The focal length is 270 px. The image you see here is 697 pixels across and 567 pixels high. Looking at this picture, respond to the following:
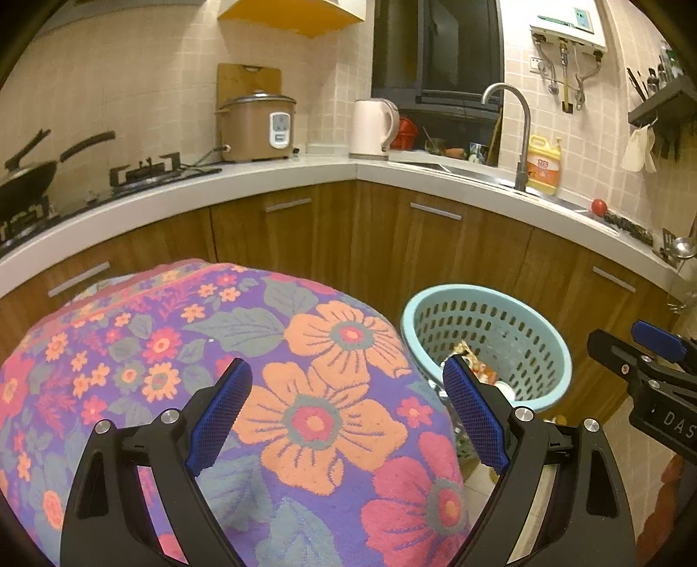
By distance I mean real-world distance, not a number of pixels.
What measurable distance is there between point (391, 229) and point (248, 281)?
20.94 inches

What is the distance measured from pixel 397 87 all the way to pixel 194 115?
100.3 cm

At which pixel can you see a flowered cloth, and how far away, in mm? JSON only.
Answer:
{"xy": [196, 331], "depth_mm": 236}

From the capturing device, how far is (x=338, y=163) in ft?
2.253

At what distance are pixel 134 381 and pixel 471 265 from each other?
27.78 inches

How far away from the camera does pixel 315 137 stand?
118.5 cm

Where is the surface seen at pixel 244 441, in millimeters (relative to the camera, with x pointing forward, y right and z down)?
(149, -70, 102)

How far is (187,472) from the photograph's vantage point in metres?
0.046

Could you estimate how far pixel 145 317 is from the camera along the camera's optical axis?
24.4 cm

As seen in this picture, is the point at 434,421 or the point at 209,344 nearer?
the point at 434,421

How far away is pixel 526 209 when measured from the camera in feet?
1.583

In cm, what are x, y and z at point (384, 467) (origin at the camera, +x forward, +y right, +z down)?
(13.8, 2.3, 11.1)

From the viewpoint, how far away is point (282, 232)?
2.116ft

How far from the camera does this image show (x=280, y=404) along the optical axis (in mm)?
177

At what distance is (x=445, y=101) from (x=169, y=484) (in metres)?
1.423

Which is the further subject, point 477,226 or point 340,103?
point 340,103

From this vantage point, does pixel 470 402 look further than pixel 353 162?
No

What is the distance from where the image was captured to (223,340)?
0.751ft
